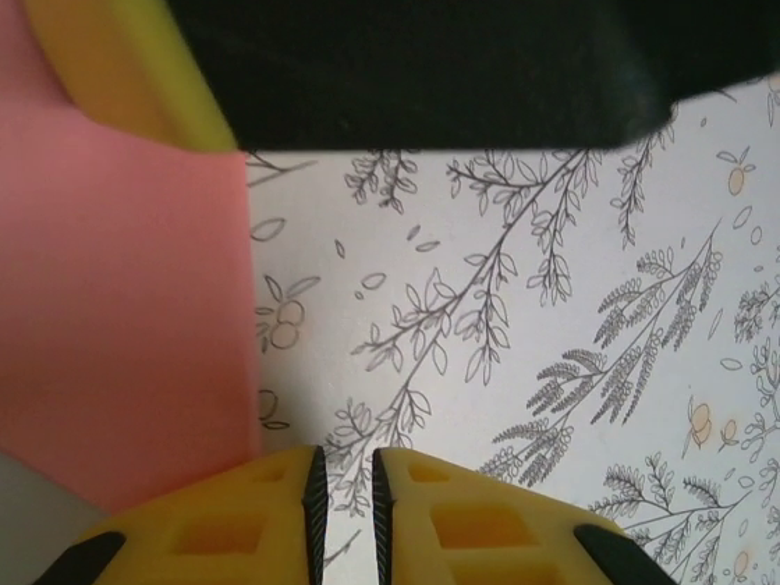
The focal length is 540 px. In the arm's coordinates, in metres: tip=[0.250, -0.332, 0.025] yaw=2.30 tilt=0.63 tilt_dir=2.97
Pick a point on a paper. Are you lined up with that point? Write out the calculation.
Paper: at (56, 300)
Where the gripper would land if lowered straight down: (323, 451)
Gap right in the picture ≈ -0.042 m
Gap up in the picture ≈ 0.032 m
Picture right, in the arm's axes = (cos(yaw), sin(yaw)) = (cos(2.30), sin(2.30)) = (-0.666, 0.746)
Picture up, in the arm's axes = (-sin(yaw), cos(yaw)) = (-0.746, -0.666)
Move = gap right * picture right + gap up * picture up = -0.042 * (-0.666, 0.746) + 0.032 * (-0.746, -0.666) = (0.004, -0.053) m
Goal = tip + move = (0.250, -0.332) + (0.004, -0.053) = (0.254, -0.385) m
Distance to move = sqrt(0.004^2 + (-0.053)^2) = 0.053 m
Lined up (within 0.02 m)? 0.053 >= 0.02, so no
